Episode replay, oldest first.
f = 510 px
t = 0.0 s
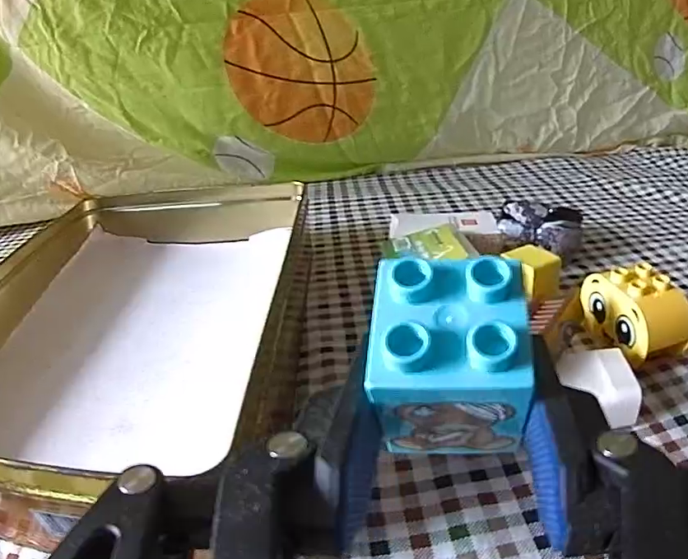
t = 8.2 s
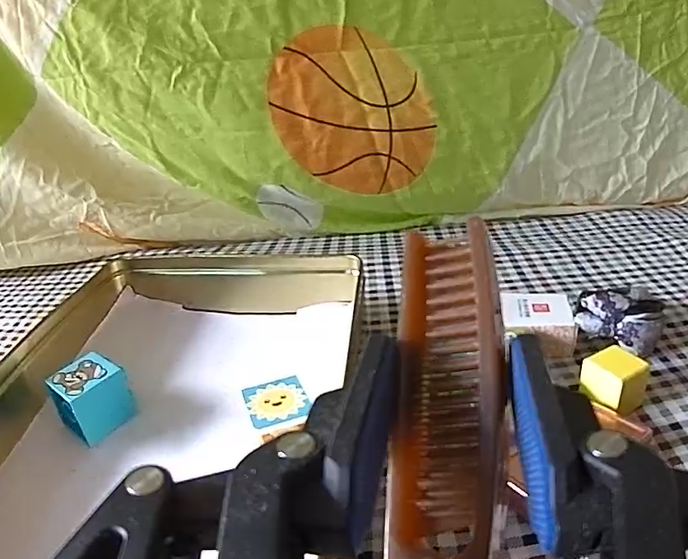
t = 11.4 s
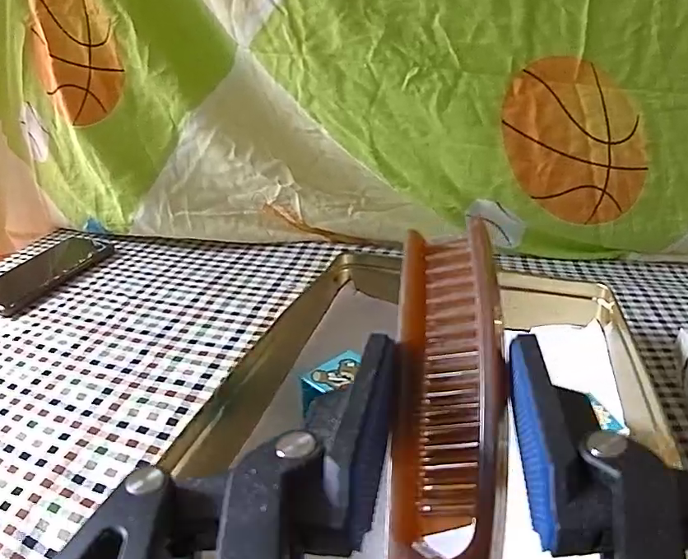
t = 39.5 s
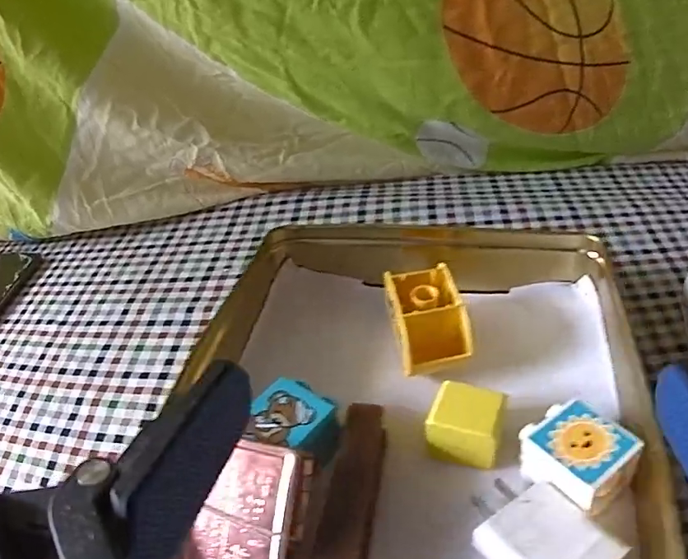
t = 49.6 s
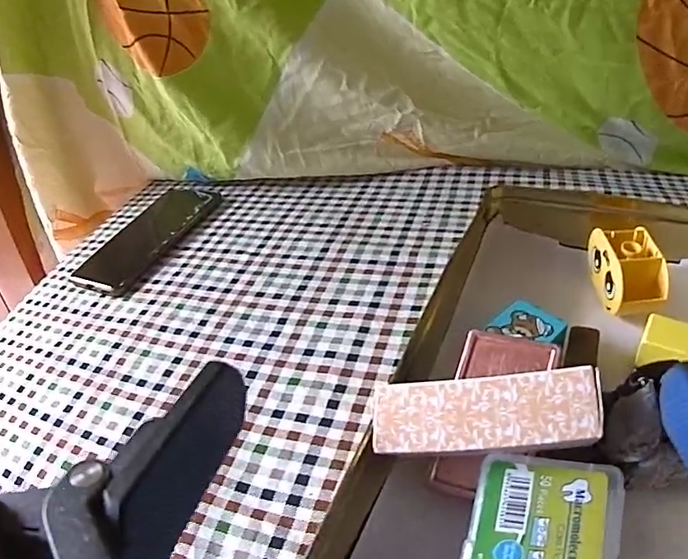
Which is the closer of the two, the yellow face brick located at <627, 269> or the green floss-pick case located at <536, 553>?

The green floss-pick case.

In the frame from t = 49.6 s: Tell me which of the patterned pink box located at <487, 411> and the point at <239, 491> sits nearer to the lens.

The patterned pink box located at <487, 411>.

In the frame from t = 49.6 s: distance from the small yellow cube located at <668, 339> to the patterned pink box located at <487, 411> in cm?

About 12.5 centimeters.

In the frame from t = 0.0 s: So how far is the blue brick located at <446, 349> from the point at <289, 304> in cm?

About 15.8 centimeters.

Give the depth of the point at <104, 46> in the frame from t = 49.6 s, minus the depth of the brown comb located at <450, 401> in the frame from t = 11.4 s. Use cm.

32.1 centimeters.

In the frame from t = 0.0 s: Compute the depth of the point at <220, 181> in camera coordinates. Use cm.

About 53.8 centimeters.

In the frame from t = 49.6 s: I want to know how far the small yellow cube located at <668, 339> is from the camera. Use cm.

About 21.3 centimeters.

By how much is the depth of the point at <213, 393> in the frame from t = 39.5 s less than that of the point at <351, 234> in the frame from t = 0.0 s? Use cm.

31.3 centimeters.

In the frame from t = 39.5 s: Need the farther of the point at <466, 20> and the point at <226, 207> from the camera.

The point at <226, 207>.

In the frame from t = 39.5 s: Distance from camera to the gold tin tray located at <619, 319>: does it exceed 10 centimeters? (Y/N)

Y.

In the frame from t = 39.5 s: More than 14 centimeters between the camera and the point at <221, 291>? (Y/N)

Y.

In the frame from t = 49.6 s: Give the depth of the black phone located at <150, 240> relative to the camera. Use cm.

About 42.9 centimeters.

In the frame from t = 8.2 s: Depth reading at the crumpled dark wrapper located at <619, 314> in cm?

About 26.6 centimeters.

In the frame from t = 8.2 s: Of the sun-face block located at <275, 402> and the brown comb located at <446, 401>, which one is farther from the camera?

The sun-face block.

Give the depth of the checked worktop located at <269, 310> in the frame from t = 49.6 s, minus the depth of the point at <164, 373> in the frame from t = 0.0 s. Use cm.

9.0 centimeters.

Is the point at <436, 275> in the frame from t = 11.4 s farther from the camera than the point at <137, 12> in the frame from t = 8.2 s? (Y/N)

N.

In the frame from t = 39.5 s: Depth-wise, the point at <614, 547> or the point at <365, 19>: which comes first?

The point at <614, 547>.

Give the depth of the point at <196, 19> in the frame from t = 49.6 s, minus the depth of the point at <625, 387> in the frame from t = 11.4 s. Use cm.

16.2 centimeters.

